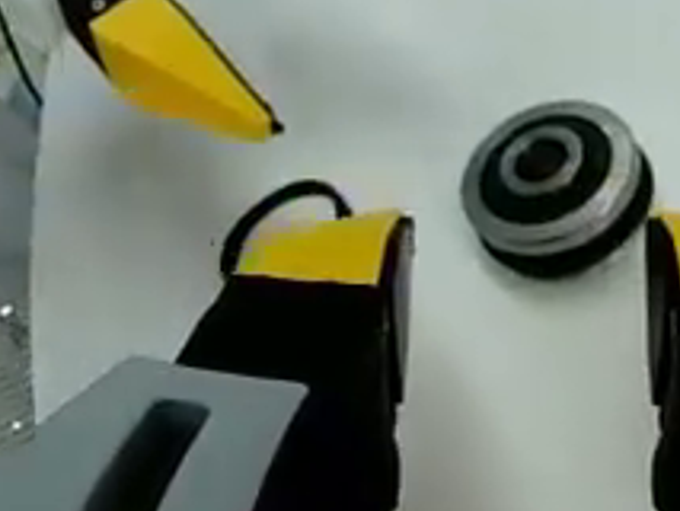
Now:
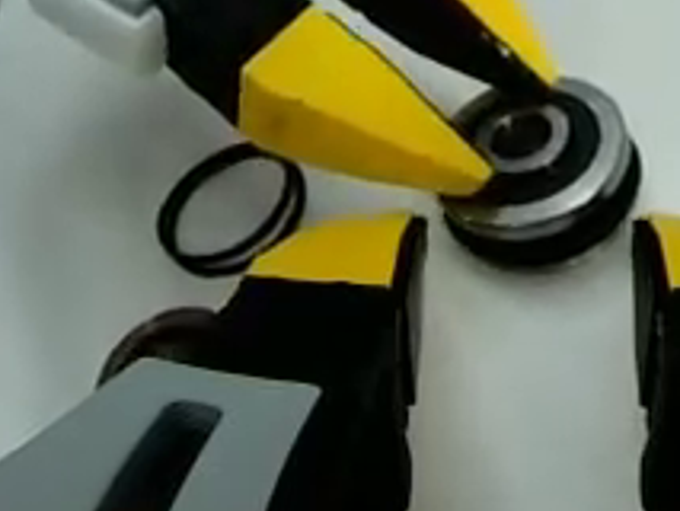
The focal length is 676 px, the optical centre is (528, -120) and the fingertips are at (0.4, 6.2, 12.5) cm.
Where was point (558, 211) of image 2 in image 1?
[575, 226]
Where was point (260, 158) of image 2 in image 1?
[318, 192]
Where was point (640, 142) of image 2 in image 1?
[650, 155]
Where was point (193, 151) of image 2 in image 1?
[250, 187]
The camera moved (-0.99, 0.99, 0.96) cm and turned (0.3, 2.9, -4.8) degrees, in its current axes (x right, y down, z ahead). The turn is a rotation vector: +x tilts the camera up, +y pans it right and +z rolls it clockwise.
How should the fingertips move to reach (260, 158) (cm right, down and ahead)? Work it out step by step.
Same point in image 1: (318, 192)
Lens distortion: significant, but it mostly cancels in the depth
Without the rotation = (318, 192) rotated by (-0.3, -2.9, 4.8) degrees = (253, 182)
Disparity in y = 182 - 158 = 24 px
Pixels from centre = 182 - (-120) = 302 px
Depth = (focal length * move down - pixels from centre * move ahead) / disparity = (676 * 0.99 - 302 * 0.96) / 24 = (669.24 - 289.92) / 24 = 379.32 / 24 = 15.8 cm
Right of the camera ≈ -7.1 cm
Down from the camera ≈ 7.3 cm
From the fingertips = (right, down, depth) - fingertips = (-7.1, 7.3, 15.8) - (0.4, 6.2, 12.5) = (-7.5, 1.1, 3.3) cm
Would closing now pinch that exact spot? no
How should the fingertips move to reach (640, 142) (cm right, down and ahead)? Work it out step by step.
Same point in image 1: (650, 155)
Lens distortion: significant, but it mostly cancels in the depth
Without the rotation = (650, 155) rotated by (-0.3, -2.9, 4.8) degrees = (592, 165)
Disparity in x = 592 - 640 = -48 px
Pixels from centre = 592 - 528 = 64 px
Depth = (focal length * move right - pixels from centre * move ahead) / disparity = (676 * (-0.99) - 64 * 0.96) / (-48) = (-669.24 - 61.44) / (-48) = -730.68 / (-48) = 15.2 cm
Right of the camera ≈ 2.7 cm
Down from the camera ≈ 6.3 cm
From the fingertips = (right, down, depth) - fingertips = (2.7, 6.3, 15.2) - (0.4, 6.2, 12.5) = (2.3, 0.1, 2.7) cm
Would closing now pinch that exact spot? no
